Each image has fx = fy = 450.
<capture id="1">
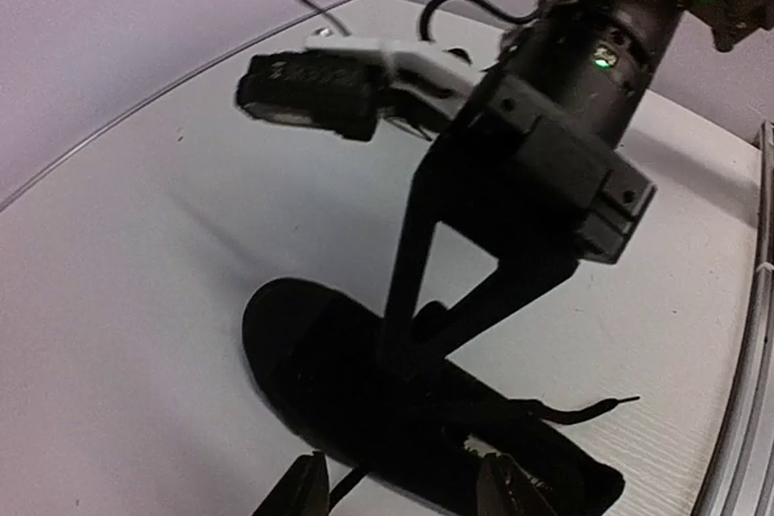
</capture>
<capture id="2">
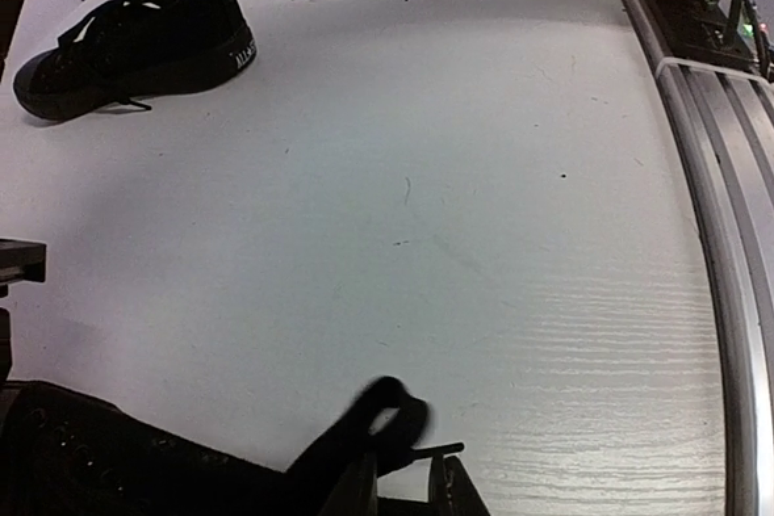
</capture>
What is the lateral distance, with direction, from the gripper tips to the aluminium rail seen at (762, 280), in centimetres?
Right 16.3 centimeters.
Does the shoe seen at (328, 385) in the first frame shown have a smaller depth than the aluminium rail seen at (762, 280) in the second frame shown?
No.
